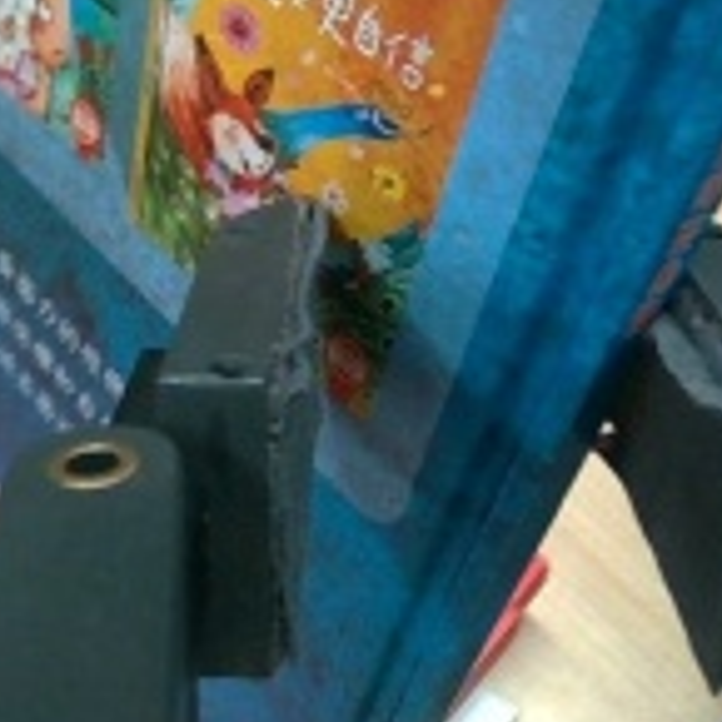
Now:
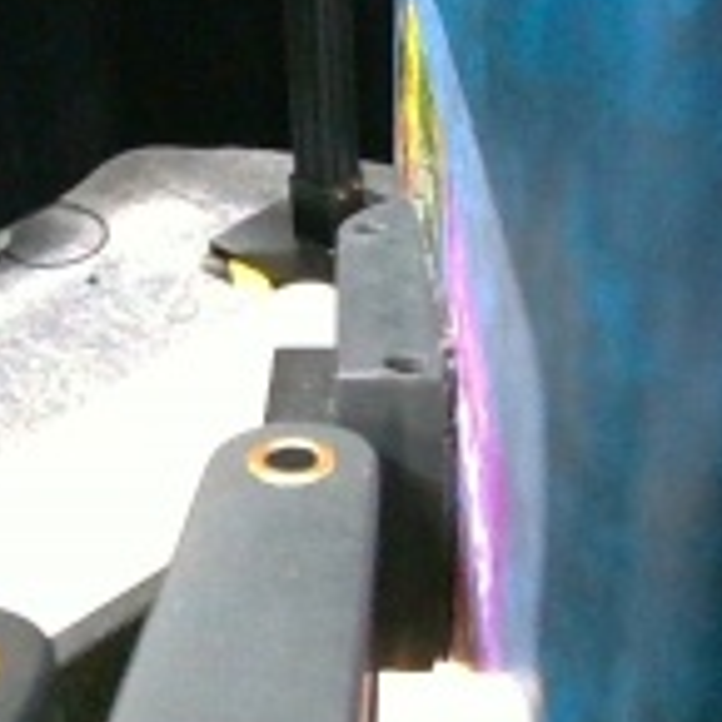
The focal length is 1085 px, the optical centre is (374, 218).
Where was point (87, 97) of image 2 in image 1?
out of view
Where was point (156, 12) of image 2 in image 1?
out of view
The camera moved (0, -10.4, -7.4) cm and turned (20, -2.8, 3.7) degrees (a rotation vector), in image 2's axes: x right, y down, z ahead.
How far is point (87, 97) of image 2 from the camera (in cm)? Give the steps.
Same point in image 1: out of view, so can't triangulate
Depth ≈ 171.5 cm
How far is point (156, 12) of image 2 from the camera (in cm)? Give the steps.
Same point in image 1: out of view, so can't triangulate
Depth ≈ 171.3 cm
